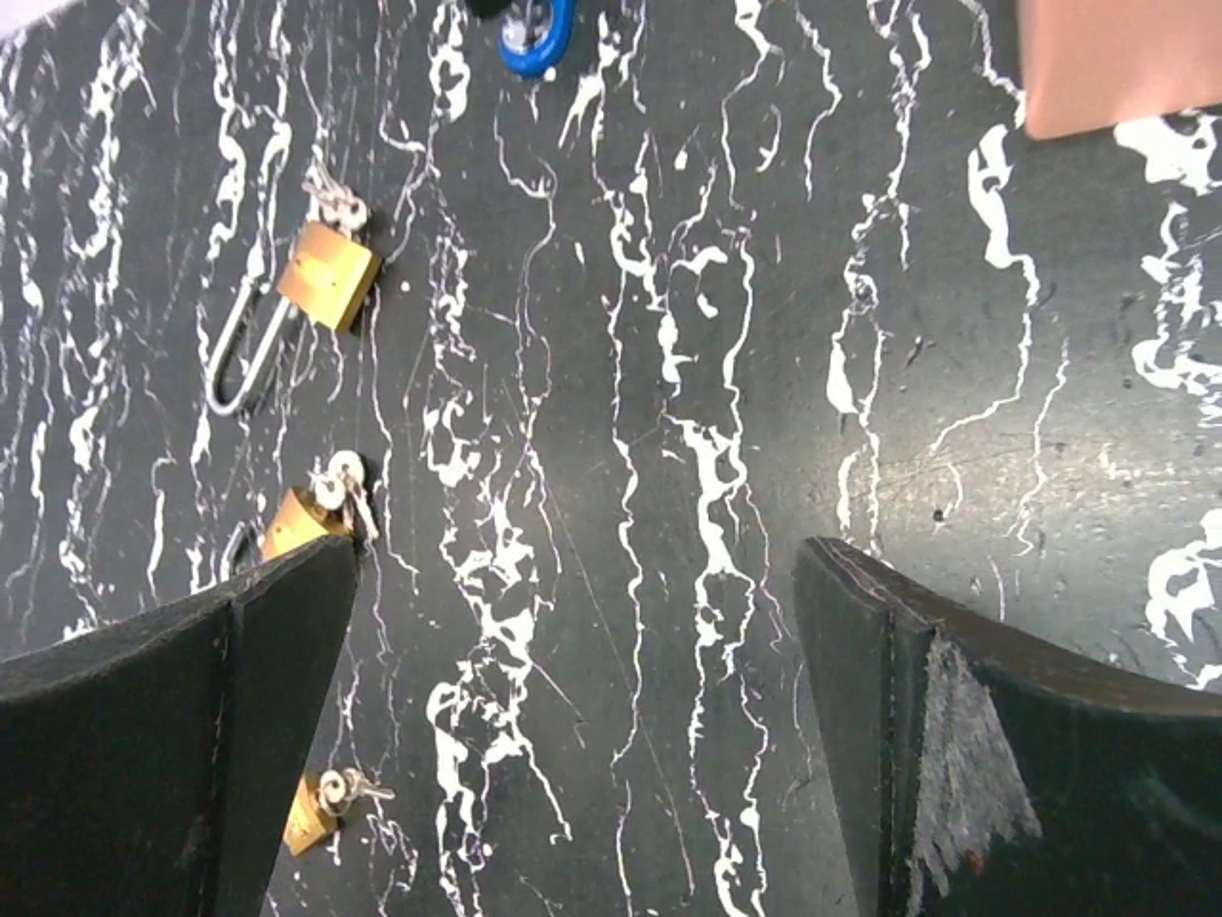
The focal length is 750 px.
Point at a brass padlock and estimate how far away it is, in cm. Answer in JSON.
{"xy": [329, 276], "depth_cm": 39.0}
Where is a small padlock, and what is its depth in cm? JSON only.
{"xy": [302, 520], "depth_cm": 37.5}
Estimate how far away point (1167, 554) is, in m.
0.232
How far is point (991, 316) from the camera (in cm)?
26.2
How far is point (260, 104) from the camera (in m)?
0.457
